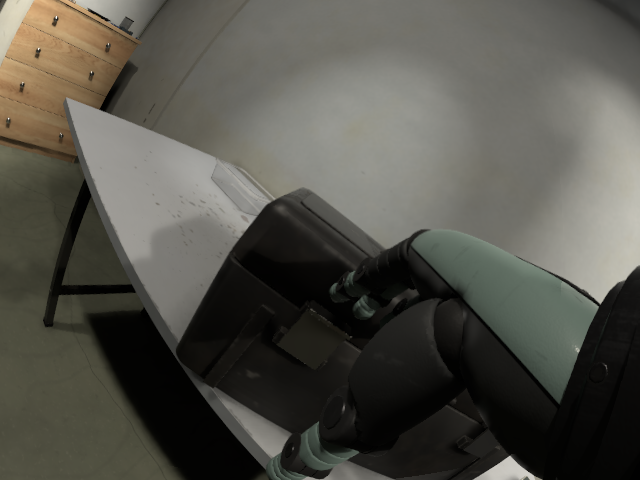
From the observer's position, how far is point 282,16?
115.2 centimetres

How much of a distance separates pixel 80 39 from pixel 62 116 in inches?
19.74

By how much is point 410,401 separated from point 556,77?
44.50 inches

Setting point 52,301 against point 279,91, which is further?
point 279,91

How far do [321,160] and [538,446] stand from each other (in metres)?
1.020

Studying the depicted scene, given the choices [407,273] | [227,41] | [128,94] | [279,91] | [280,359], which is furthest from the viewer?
[128,94]

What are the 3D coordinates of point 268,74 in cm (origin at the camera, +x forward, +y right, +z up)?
(114.1, -21.3, 68.4)

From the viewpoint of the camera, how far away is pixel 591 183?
0.654 meters

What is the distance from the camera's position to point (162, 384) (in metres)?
0.966

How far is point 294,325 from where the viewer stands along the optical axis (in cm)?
21.4

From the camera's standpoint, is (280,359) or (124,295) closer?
(280,359)

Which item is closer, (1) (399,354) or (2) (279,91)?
(1) (399,354)

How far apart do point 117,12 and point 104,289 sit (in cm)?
200.5

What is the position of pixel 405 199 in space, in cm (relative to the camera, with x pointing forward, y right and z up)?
(88.9, 25.4, 12.0)

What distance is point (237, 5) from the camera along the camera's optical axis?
1292 millimetres

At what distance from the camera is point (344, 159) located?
38.48 inches

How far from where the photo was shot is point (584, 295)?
54mm

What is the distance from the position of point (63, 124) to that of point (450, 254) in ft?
7.349

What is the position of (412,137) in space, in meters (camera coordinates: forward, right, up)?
(0.892, 0.286, 0.317)

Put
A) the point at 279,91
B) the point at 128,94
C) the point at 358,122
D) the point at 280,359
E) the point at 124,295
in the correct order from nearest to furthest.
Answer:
the point at 280,359, the point at 358,122, the point at 279,91, the point at 124,295, the point at 128,94

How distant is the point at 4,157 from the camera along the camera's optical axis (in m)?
1.078

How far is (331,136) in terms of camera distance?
1003 mm

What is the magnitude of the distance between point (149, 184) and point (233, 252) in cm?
40.1
